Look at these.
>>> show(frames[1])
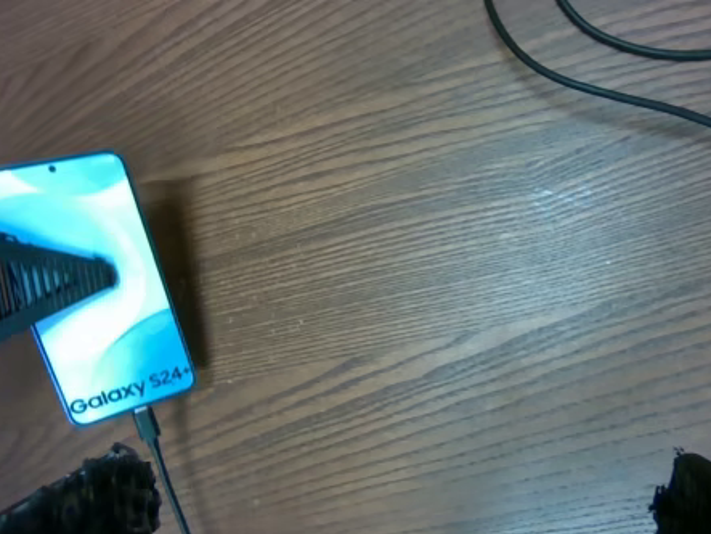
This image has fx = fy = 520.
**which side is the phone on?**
left

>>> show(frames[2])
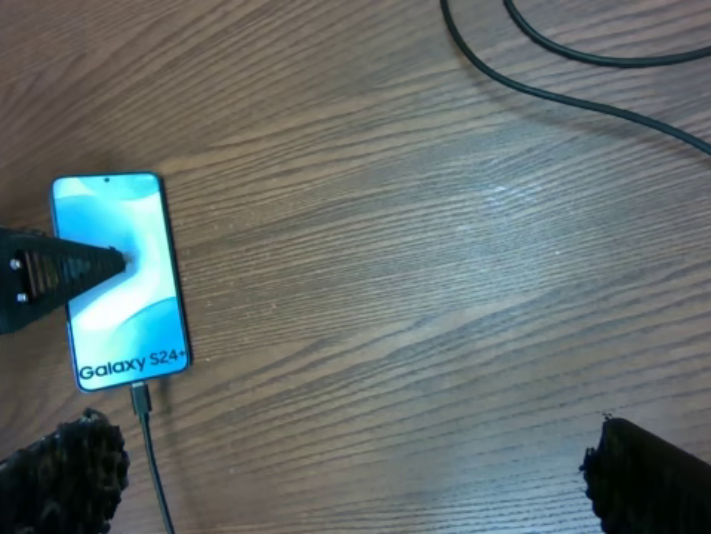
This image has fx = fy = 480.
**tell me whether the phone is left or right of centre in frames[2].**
left

